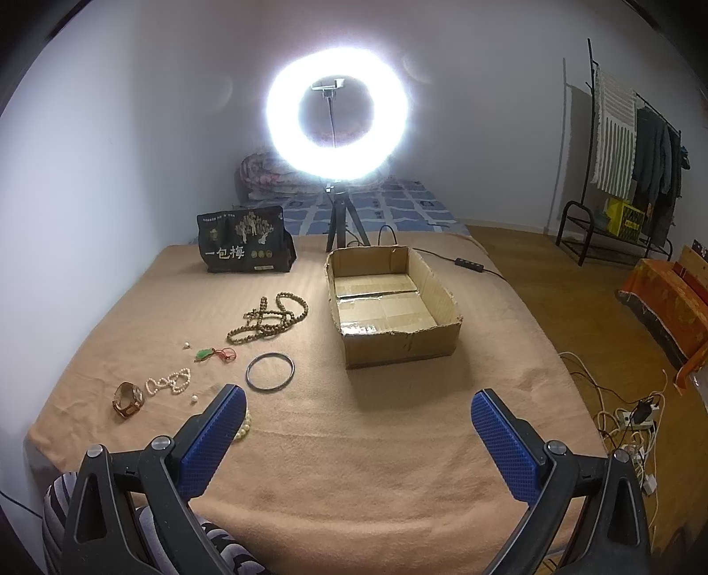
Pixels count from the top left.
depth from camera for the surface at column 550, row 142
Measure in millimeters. About 1375 mm from the camera.
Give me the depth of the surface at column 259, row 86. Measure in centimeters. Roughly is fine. Looks like 123 cm.
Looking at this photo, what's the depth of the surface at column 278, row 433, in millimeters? 290 mm or so.
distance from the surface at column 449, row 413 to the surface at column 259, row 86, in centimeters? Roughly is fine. That's roughly 193 cm.
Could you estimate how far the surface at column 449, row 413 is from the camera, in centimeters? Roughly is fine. Maybe 31 cm.
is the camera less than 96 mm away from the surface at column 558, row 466 Yes
